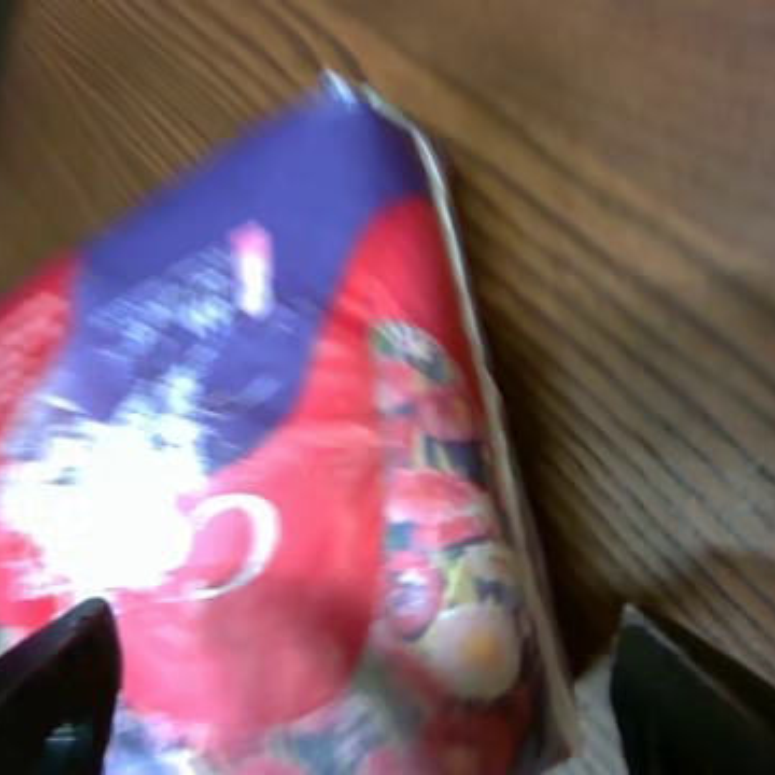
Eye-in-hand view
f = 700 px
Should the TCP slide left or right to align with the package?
left
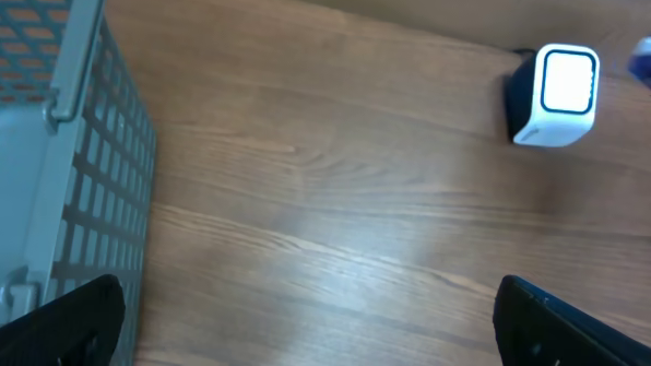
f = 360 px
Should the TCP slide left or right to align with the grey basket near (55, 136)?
left
